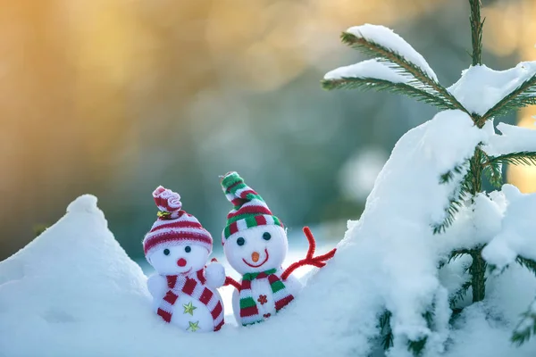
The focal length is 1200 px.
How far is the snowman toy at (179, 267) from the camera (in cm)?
111.5
